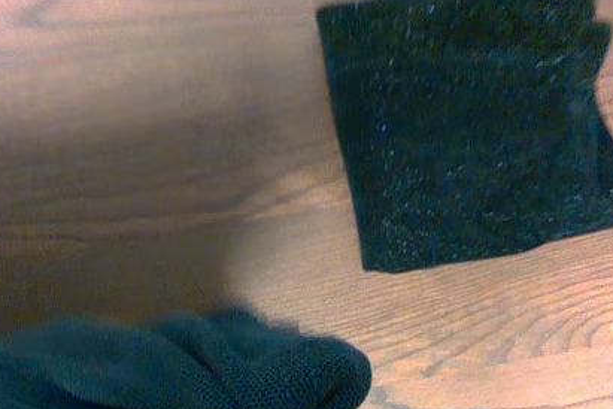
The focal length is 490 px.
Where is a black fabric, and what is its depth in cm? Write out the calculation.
Pixel: (486, 167)
Opposite edges: (341, 143), (595, 100)
Apparent size = sqrt((595 - 341)^2 + (143 - 100)^2) = 258 px
Physical size ≈ 23.0 cm
Distance = focal length * physical size / apparent size = 490 * 23.0 / 258 = 43.7 cm
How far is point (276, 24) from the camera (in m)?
0.50
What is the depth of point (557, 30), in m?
0.42
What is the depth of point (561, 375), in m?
0.47
